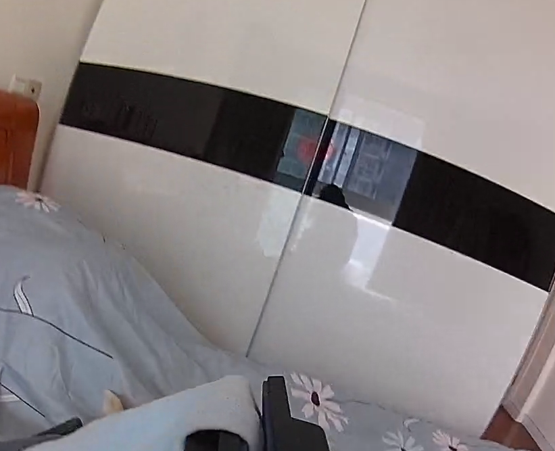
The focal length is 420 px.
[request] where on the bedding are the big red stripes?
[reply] the bedding doesn't have big red stripes, it has a pattern of daisy-like flowers.
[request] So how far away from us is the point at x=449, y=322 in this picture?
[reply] 4.7ft.
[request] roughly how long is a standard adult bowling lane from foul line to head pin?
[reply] about 18 metres (60 feet)
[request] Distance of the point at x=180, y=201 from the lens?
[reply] 5.0ft.
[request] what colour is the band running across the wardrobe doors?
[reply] the band across the doors is black.
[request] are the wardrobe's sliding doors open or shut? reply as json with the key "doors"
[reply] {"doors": "shut"}
